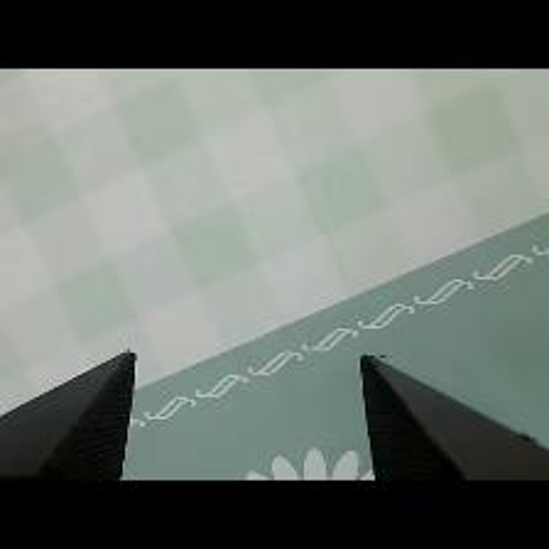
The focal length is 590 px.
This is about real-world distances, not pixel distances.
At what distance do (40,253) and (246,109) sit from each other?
0.15 m

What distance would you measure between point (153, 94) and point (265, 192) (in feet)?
0.28

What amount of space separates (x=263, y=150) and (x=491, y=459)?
0.27 meters

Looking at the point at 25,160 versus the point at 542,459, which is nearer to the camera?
the point at 542,459

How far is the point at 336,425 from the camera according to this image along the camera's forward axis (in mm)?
348

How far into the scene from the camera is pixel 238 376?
34.9cm

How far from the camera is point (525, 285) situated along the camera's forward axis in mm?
332

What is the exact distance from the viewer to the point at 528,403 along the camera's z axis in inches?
13.37

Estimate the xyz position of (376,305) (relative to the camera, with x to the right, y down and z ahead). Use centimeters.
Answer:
(6.9, 1.2, 33.9)

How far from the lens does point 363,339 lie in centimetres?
34.2

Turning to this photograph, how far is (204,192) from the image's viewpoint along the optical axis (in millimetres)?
337

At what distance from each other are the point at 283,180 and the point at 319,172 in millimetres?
21

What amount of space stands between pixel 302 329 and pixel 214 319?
5.2 centimetres

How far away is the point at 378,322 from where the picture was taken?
0.34m

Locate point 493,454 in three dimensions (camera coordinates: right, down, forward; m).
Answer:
(0.032, 0.023, 0.078)

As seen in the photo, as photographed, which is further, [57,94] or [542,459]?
[57,94]

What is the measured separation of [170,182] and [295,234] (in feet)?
0.25

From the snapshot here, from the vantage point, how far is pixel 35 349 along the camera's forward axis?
13.96 inches

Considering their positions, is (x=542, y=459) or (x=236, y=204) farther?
(x=236, y=204)

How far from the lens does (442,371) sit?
341mm

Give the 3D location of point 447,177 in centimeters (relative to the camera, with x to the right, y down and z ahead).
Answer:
(10.6, -5.9, 32.7)
